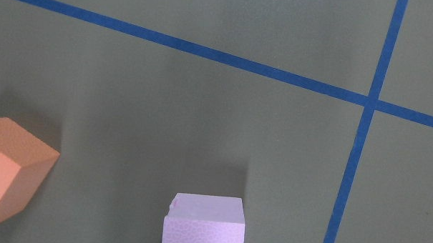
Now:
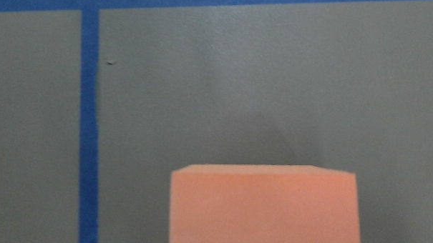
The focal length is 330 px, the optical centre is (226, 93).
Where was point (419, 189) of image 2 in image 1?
[106, 155]
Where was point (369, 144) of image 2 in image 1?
[89, 119]
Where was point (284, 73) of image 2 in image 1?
[56, 60]
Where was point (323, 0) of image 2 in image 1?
[101, 23]
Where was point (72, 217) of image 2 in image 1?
out of view
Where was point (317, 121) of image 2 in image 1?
[64, 95]
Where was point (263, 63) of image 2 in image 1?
[47, 50]
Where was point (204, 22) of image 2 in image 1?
[21, 12]
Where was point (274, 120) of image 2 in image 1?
[39, 86]
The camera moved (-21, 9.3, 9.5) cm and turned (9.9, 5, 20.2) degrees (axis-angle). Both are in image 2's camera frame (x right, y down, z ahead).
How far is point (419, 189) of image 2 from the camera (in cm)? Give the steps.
In image 1: (106, 155)
Lens distortion: small
Corrected for the turn = (106, 155) rotated by (-9.9, -5, -20.2) degrees = (107, 267)
Disparity in x = 107 − 419 = -312 px
Pixels from centre = 107 − 226 = -119 px
Depth = (focal length × move right − pixels from centre × move ahead) / disparity = (330 × (-21) − (-119) × 9.5) / (-312) = (-6930 − (-1130.5)) / (-312) = -5799.5 / (-312) = 18.6 cm
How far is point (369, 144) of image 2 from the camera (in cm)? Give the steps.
In image 1: (89, 119)
Lens distortion: small
Corrected for the turn = (89, 119) rotated by (-9.9, -5, -20.2) degrees = (77, 235)
Disparity in x = 77 − 369 = -292 px
Pixels from centre = 77 − 226 = -149 px
Depth = (focal length × move right − pixels from centre × move ahead) / disparity = (330 × (-21) − (-149) × 9.5) / (-292) = (-6930 − (-1415.5)) / (-292) = -5514.5 / (-292) = 18.9 cm
